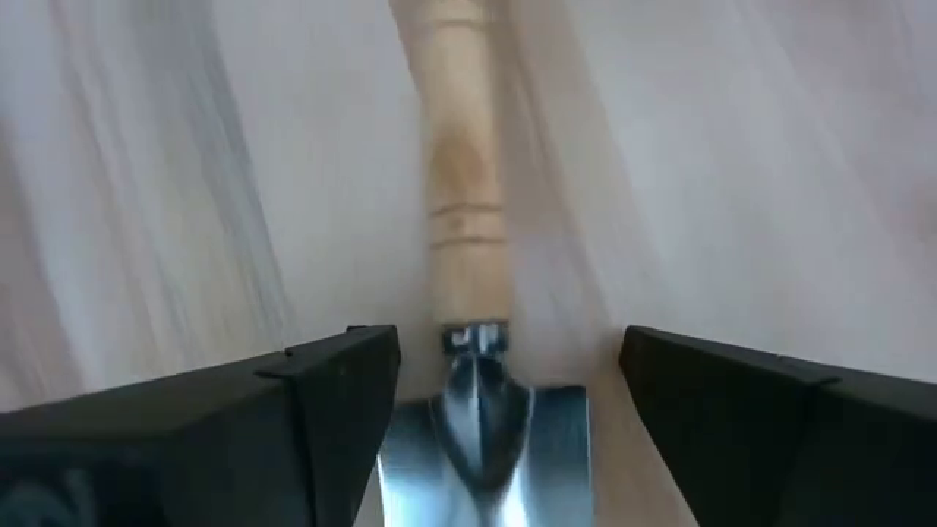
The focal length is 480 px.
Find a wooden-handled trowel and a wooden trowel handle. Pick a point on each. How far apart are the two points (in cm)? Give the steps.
Wooden-handled trowel: at (483, 461), depth: about 9.8 cm
Wooden trowel handle: at (473, 287), depth: about 10.2 cm
Gap in the image plane: about 3.6 cm
Depth gap = 10.2 - 9.8 = 0.4 cm
Distance = sqrt(gap in the image plane^2 + depth gap^2) = sqrt(3.6^2 + 0.4^2) = 3.6 cm
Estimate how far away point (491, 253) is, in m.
0.105
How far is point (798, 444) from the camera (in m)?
0.063
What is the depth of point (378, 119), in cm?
11.3
